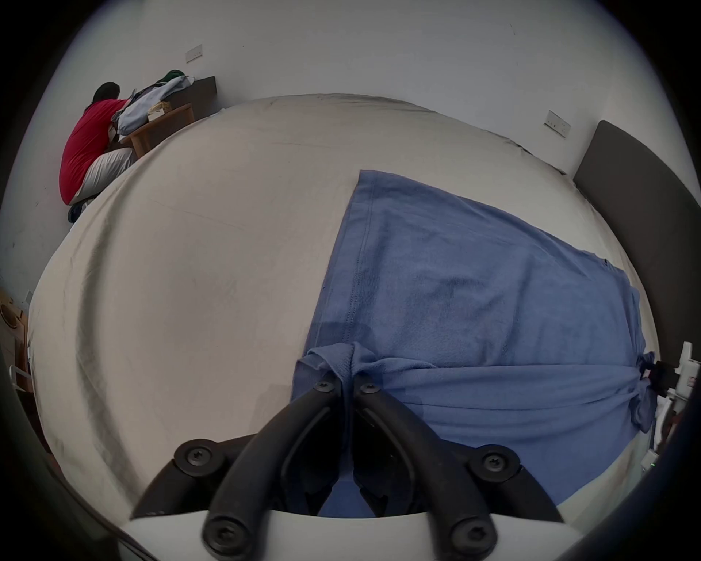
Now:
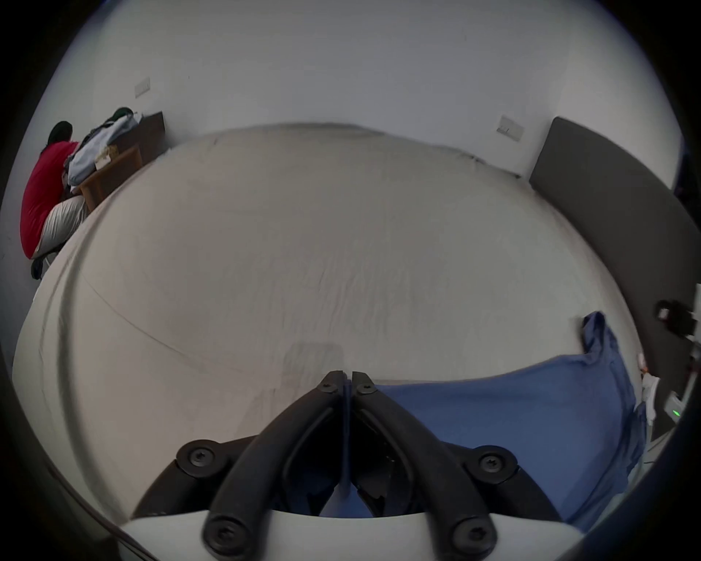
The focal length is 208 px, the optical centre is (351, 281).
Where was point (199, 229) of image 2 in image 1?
[265, 155]
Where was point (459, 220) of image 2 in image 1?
[503, 184]
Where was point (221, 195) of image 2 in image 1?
[285, 136]
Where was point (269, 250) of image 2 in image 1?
[335, 170]
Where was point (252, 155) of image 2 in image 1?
[310, 113]
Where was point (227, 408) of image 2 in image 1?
[281, 276]
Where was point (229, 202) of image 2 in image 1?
[293, 140]
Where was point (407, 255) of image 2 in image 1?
[458, 194]
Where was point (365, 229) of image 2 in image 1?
[421, 170]
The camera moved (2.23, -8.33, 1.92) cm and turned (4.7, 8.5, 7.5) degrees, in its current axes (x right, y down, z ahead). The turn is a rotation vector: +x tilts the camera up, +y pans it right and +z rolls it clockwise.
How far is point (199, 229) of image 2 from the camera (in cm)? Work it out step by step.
Same point in image 1: (265, 155)
Lens distortion: too large to triangulate
Estimated depth ≈ 25.3 cm
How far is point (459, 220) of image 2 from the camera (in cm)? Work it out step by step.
Same point in image 1: (503, 184)
Lens distortion: too large to triangulate
Estimated depth ≈ 34.1 cm
